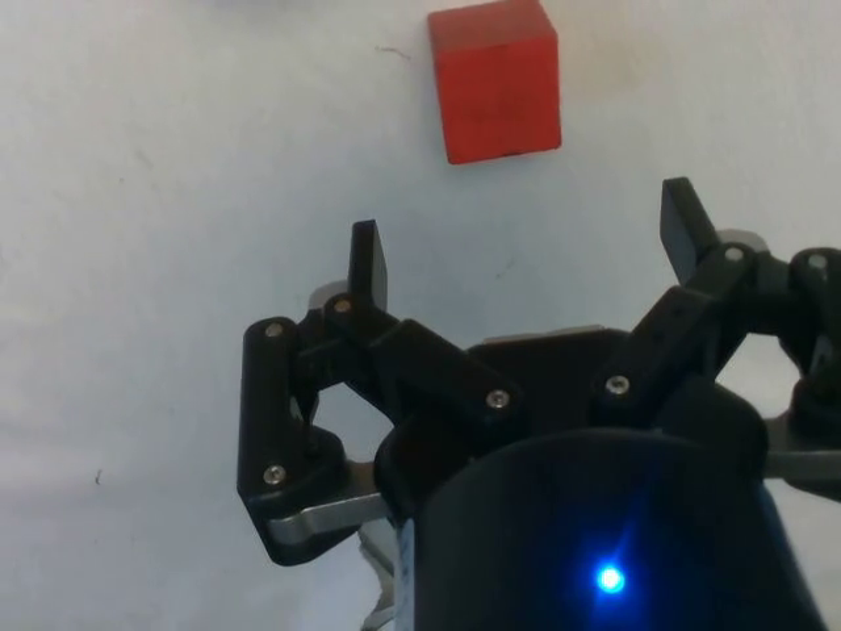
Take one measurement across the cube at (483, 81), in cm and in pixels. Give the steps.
Physical size: about 4.9 cm
Endpoints: (436, 88), (558, 71)
Size in pixels = sqrt((558 - 436)^2 + (88 - 71)^2) = 123 px
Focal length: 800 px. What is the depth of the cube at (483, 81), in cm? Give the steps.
Distance = focal length * physical size / size in pixels = 800 * 4.9 / 123 = 31.9 cm
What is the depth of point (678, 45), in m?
0.368
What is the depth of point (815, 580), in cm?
64.3
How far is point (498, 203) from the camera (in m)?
0.413
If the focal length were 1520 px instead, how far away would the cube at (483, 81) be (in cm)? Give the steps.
Distance = focal length * physical size / size in pixels = 1520 * 4.9 / 123 = 60.6 cm
